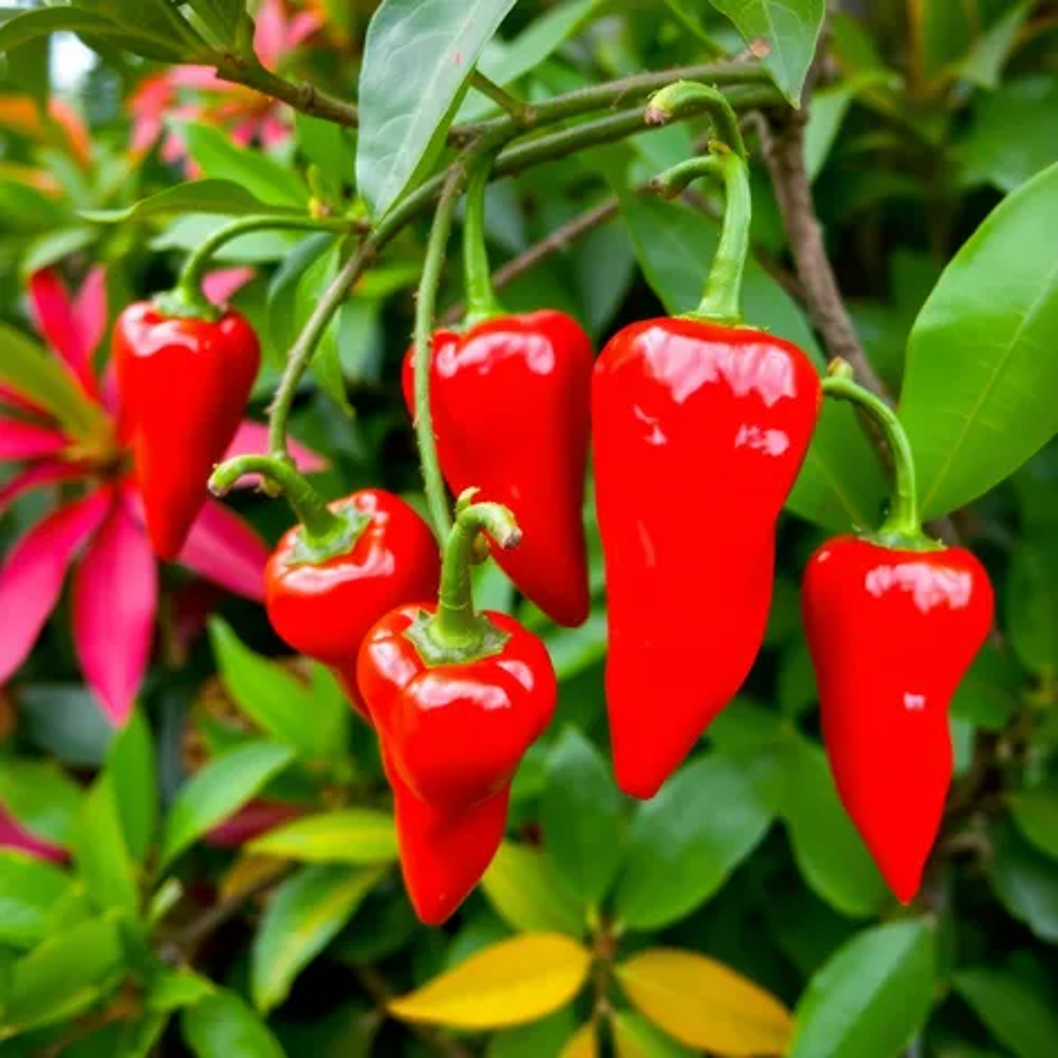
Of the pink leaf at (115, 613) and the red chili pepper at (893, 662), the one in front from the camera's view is the red chili pepper.
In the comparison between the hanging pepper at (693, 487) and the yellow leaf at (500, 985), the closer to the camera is the hanging pepper.
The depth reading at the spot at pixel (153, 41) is 24.7cm.
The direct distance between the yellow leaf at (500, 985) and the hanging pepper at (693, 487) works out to 12.5cm.
